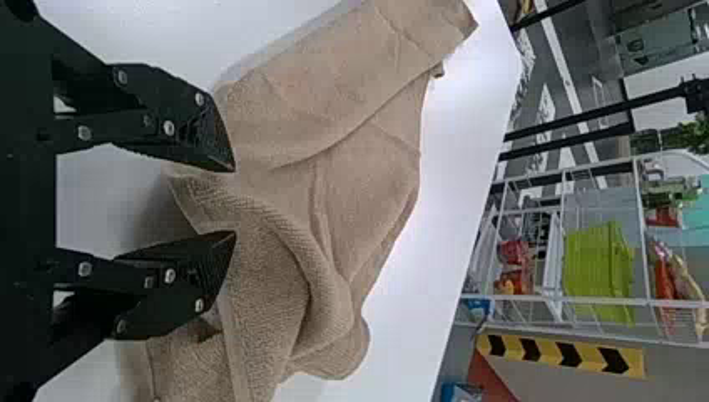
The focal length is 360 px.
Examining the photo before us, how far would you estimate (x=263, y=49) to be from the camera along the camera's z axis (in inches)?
13.15

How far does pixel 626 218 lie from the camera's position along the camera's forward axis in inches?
66.69

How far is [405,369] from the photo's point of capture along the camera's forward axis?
408 mm

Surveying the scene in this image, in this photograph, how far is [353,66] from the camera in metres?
0.402

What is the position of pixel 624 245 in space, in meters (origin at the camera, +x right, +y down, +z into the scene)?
(1.083, 0.188, 1.472)

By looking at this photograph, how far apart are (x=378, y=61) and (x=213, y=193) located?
0.902ft

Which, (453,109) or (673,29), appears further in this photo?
(673,29)

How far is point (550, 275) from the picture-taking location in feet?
6.064

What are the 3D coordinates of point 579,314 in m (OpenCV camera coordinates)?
(0.864, 0.451, 1.419)

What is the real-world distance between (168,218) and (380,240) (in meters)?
0.203

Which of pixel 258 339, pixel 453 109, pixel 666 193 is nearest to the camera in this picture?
pixel 258 339

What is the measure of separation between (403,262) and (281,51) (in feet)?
0.879

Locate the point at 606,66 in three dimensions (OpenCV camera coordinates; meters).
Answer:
(5.624, -3.043, 8.217)

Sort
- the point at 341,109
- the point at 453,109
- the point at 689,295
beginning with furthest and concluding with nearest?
the point at 689,295
the point at 453,109
the point at 341,109

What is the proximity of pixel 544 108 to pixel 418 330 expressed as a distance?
4280mm

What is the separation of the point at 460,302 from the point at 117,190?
161.8 centimetres

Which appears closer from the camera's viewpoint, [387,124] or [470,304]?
[387,124]

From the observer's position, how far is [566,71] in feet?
16.817

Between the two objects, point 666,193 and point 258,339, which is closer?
point 258,339

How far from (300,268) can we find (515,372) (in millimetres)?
2366

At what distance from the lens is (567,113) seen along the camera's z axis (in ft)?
16.054

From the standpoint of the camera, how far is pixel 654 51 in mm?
9162

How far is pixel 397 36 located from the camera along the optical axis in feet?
1.535
